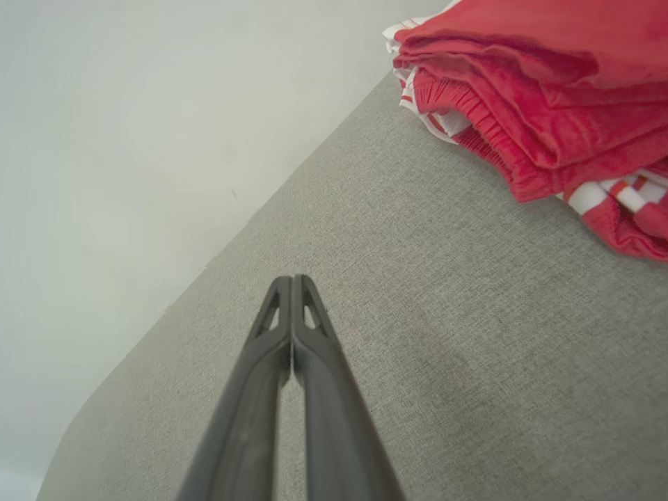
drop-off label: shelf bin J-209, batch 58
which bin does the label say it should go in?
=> it should go in bin J-209.
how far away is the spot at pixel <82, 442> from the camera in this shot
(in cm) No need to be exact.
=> It's about 40 cm away.
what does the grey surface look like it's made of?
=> it looks like it's covered in a woven fabric.
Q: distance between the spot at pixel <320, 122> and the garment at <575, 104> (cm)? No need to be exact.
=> Straight line: 50 cm.
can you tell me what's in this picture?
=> a closed, empty grey gripper points over a grey fabric surface, with a pile of folded red and white cloth at the top right and a pale wall on the left.
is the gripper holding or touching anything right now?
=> nothing, it looks empty
